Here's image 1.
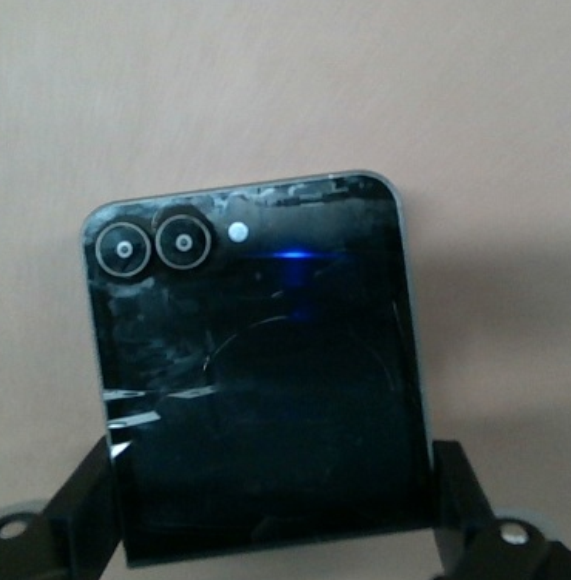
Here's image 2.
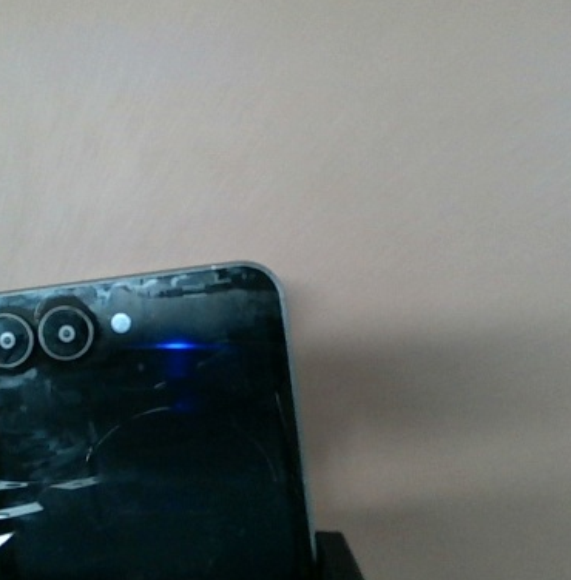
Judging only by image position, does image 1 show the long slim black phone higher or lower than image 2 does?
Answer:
Higher
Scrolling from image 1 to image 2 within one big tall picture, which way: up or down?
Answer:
Up
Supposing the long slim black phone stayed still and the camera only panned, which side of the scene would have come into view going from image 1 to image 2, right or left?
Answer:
Right
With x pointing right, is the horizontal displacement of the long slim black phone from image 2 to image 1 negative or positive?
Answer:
Positive
